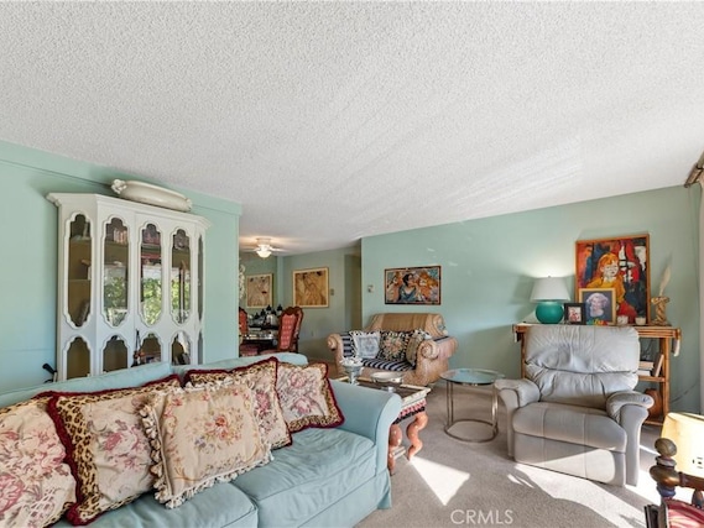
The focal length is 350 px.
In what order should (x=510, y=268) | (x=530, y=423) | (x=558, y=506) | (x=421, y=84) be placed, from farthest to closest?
(x=510, y=268) → (x=530, y=423) → (x=558, y=506) → (x=421, y=84)

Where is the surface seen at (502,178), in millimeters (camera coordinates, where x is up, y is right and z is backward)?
(761, 1344, -3171)

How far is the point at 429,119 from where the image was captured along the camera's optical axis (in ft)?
6.82

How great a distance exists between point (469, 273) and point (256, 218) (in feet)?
9.74

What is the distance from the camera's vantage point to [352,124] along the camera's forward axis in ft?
6.96

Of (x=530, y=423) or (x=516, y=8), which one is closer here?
(x=516, y=8)

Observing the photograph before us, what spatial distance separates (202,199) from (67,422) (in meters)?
2.50

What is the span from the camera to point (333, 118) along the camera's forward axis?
204cm

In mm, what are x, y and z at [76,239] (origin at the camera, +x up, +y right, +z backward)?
(175, -1964, -2497)

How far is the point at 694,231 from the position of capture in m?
3.48

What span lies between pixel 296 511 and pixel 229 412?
51cm

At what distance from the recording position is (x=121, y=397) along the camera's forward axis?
4.98 feet

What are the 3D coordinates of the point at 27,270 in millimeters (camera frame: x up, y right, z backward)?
(-42, -2187, -2364)

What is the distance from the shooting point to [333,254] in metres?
7.33

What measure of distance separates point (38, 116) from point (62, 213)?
715 mm

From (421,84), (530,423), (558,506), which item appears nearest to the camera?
(421,84)

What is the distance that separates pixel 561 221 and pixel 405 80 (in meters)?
3.37

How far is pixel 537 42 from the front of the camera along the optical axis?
1446 millimetres

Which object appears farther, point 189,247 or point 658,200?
point 658,200

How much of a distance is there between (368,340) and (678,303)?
3.40 meters

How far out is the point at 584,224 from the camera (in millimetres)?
4065

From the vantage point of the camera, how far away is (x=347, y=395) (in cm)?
222

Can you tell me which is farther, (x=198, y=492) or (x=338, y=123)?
(x=338, y=123)
